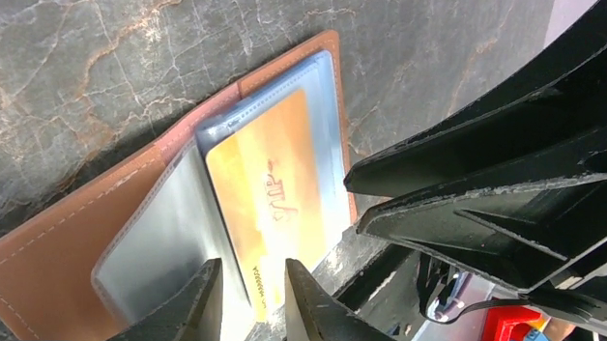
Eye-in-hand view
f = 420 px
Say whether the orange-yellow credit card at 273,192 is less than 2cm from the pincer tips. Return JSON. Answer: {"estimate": false}
